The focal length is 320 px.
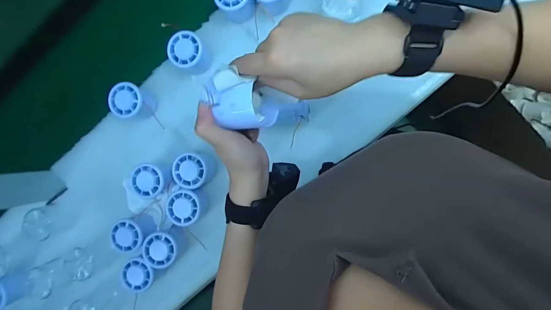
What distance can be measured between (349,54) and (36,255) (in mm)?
623

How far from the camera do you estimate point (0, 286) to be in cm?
55.3

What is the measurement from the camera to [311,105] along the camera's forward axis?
0.501 metres

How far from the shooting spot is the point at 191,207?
1.652 feet

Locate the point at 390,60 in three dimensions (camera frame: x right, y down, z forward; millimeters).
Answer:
(85, -69, 238)

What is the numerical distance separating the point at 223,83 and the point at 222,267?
21.2 cm

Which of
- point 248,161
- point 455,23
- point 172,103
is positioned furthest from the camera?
point 172,103

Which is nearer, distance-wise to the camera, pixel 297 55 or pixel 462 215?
pixel 462 215

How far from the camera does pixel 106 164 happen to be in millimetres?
587

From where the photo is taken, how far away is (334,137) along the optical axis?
530mm

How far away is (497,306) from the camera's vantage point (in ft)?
0.460

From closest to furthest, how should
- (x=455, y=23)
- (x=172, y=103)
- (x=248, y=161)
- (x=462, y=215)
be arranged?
(x=462, y=215) → (x=455, y=23) → (x=248, y=161) → (x=172, y=103)

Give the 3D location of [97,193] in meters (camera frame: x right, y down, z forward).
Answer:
(-0.322, 0.069, 0.586)

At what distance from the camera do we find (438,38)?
22.9cm

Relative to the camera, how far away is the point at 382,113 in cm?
51.9

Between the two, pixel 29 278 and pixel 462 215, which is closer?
pixel 462 215

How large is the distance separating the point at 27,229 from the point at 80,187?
11.3cm

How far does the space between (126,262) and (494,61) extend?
0.546 metres

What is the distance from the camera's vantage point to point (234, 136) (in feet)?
1.014

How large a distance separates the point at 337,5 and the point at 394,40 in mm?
308

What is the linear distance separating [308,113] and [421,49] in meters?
0.264

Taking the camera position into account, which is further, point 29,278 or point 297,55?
point 29,278

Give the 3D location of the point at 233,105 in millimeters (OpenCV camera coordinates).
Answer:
(-38, -44, 288)
